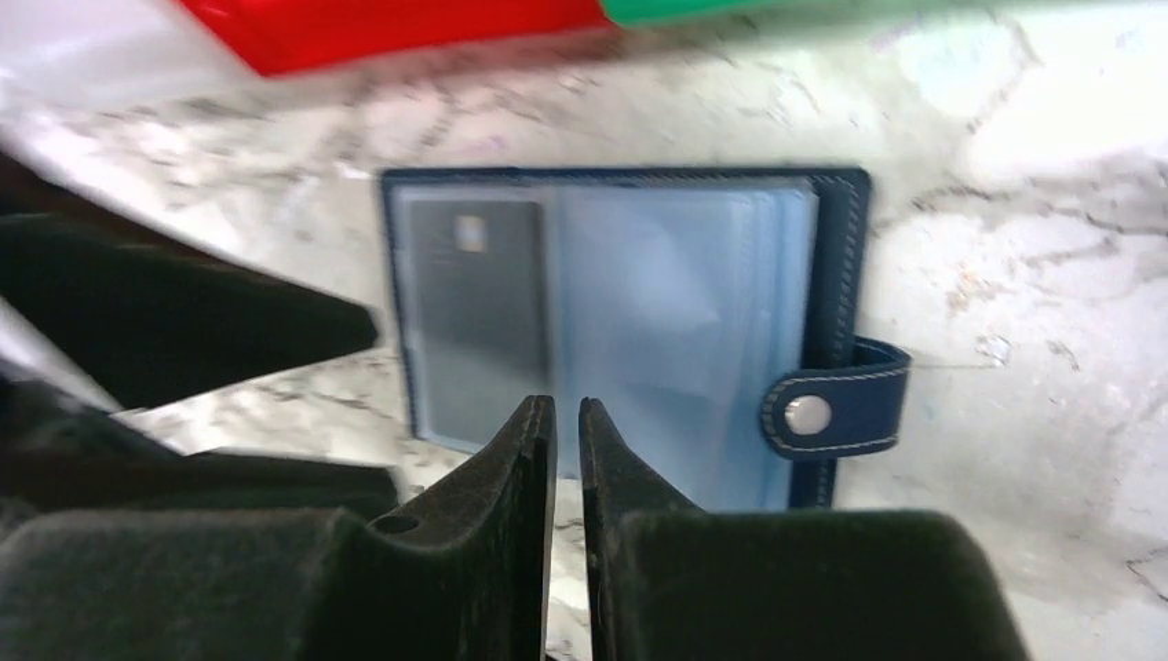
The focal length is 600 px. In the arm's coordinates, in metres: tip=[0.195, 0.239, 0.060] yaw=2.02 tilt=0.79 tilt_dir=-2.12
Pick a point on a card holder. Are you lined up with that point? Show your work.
Card holder: at (659, 299)
Where the gripper would land, going straight down: (614, 380)
Gap right in the picture ≈ 0.013 m
Gap up in the picture ≈ 0.026 m
Picture right, in the arm's axes = (cos(yaw), sin(yaw)) = (cos(2.02), sin(2.02)) = (-0.434, 0.901)
Picture up, in the arm's axes = (-sin(yaw), cos(yaw)) = (-0.901, -0.434)
Move = gap right × picture right + gap up × picture up = 0.013 × (-0.434, 0.901) + 0.026 × (-0.901, -0.434) = (-0.029, 0.000) m
Target = tip + move = (0.195, 0.239) + (-0.029, 0.000) = (0.166, 0.239) m
Distance to move = √((-0.029)² + 0.000²) = 0.029 m
Lined up (within 0.02 m)? 0.029 ≥ 0.02, so no
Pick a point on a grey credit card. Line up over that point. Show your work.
Grey credit card: at (475, 240)
Where the gripper would land, going straight down: (614, 380)
Gap right in the picture ≈ -0.050 m
Gap up in the picture ≈ 0.039 m
Picture right, in the arm's axes = (cos(yaw), sin(yaw)) = (cos(2.02), sin(2.02)) = (-0.434, 0.901)
Picture up, in the arm's axes = (-sin(yaw), cos(yaw)) = (-0.901, -0.434)
Move = gap right × picture right + gap up × picture up = -0.050 × (-0.434, 0.901) + 0.039 × (-0.901, -0.434) = (-0.013, -0.062) m
Target = tip + move = (0.195, 0.239) + (-0.013, -0.062) = (0.182, 0.177) m
Distance to move = √((-0.013)² + (-0.062)²) = 0.063 m
Already lined up (within 0.02 m)? 0.063 ≥ 0.02, so no
